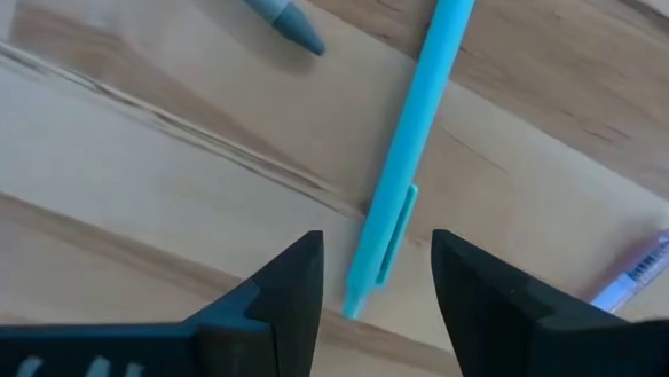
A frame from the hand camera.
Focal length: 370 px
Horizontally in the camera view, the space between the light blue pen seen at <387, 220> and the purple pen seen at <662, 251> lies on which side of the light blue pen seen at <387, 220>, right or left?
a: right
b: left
a: right
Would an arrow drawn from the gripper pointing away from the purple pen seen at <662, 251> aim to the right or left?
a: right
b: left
b: left
